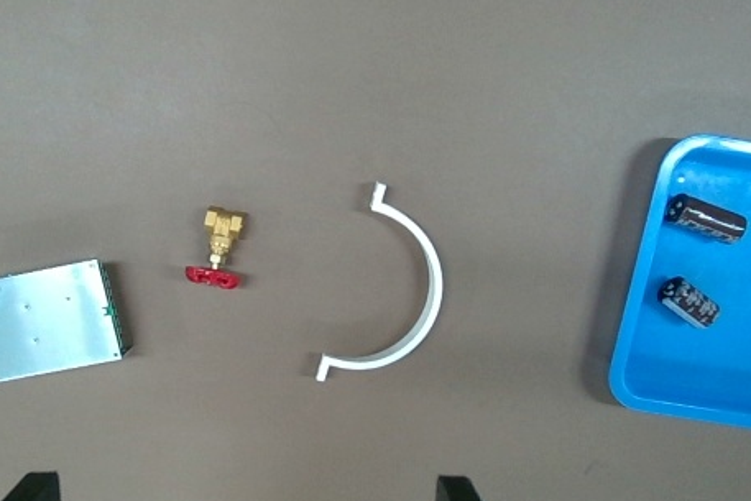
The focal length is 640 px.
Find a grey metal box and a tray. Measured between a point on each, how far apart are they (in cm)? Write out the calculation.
Grey metal box: pixel (46, 321), depth: about 60.0 cm
Tray: pixel (737, 370), depth: about 62.5 cm
Gap in the image plane: about 67.5 cm
Depth gap = 62.5 - 60.0 = 2.5 cm
Straight-line distance = sqrt(gap in the image plane^2 + depth gap^2) = sqrt(67.5^2 + 2.5^2) = 67.5 cm
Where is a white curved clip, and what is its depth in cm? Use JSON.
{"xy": [378, 360], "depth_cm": 61.3}
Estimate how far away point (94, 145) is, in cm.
60.8
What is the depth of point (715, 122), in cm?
59.2
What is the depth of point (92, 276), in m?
0.59
